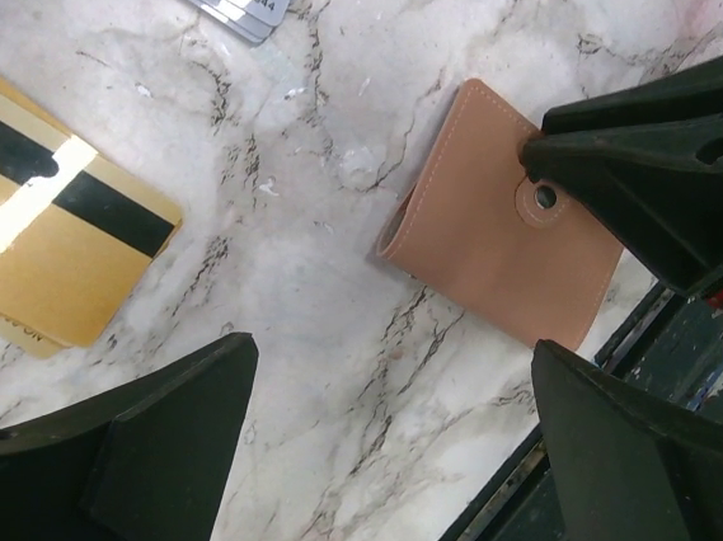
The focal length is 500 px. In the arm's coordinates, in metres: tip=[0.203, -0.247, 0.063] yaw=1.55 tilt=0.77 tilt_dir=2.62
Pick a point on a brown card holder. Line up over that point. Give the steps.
Brown card holder: at (529, 267)
Spot straight below the gripper: (339, 312)
Error right in the picture ≈ 0.074 m
Error up in the picture ≈ 0.016 m
Picture right, in the arm's axes = (cos(yaw), sin(yaw)) = (cos(1.55), sin(1.55)) = (0.021, 1.000)
Picture up, in the arm's axes = (-sin(yaw), cos(yaw)) = (-1.000, 0.021)
Move = error right × picture right + error up × picture up = 0.074 × (0.021, 1.000) + 0.016 × (-1.000, 0.021) = (-0.014, 0.074) m
Target = tip + move = (0.203, -0.247) + (-0.014, 0.074) = (0.189, -0.173) m
Length of the move = √((-0.014)² + 0.074²) = 0.075 m
Lined up to begin with (within 0.02 m)? 0.075 ≥ 0.02, so no
